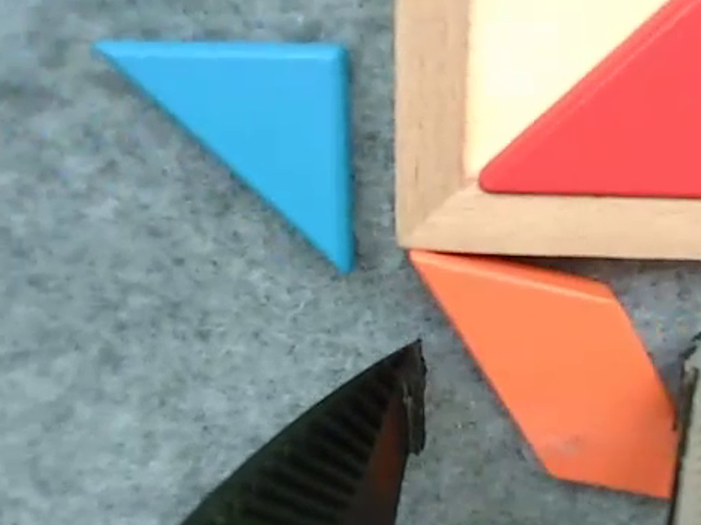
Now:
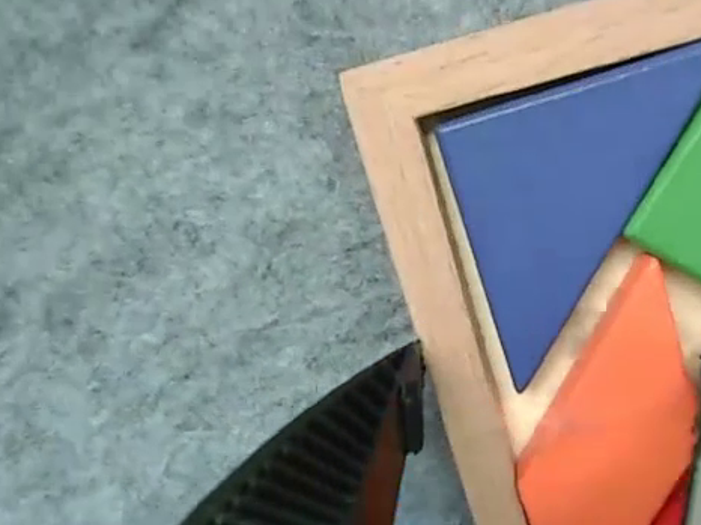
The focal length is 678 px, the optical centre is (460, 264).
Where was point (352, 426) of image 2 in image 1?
on the gripper
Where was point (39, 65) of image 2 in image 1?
out of view
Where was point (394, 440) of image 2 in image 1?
on the gripper
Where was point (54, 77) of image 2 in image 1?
out of view
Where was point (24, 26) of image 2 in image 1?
out of view
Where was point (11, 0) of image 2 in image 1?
out of view
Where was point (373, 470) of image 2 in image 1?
on the gripper
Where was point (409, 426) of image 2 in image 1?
on the gripper
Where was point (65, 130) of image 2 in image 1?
out of view
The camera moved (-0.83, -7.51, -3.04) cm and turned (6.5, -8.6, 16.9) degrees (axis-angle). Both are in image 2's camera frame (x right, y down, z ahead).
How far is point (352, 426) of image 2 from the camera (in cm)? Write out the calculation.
Same point in image 1: it moves with the camera, so can't triangulate
Depth ≈ 10.5 cm
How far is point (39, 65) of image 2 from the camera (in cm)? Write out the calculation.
Same point in image 1: out of view, so can't triangulate
Depth ≈ 11.6 cm
